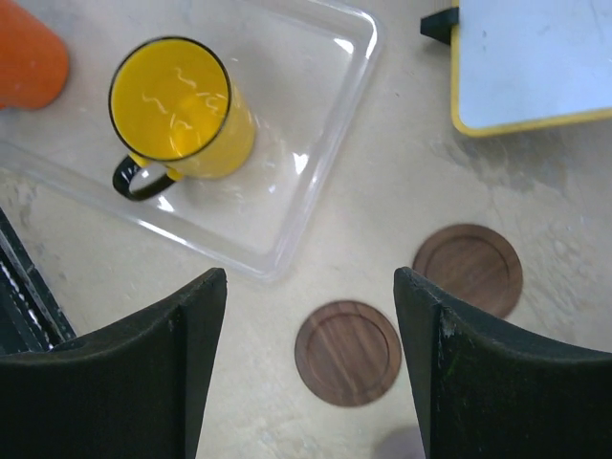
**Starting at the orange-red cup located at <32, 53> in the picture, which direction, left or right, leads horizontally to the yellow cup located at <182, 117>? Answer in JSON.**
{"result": "right"}

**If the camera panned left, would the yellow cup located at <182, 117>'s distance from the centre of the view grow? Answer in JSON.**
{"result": "no"}

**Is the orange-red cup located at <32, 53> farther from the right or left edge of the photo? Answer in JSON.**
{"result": "right"}

